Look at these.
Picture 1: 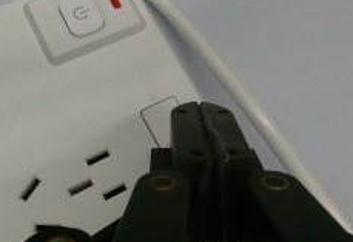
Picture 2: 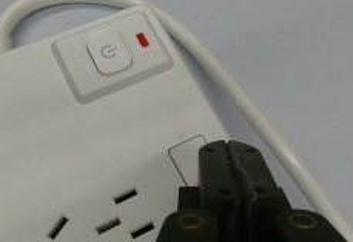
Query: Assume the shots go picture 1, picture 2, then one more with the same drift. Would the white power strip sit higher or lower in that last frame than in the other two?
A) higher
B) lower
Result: B)
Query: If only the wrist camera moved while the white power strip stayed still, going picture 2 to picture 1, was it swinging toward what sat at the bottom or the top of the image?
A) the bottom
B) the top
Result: A)
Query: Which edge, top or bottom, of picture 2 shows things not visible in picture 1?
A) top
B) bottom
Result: A)
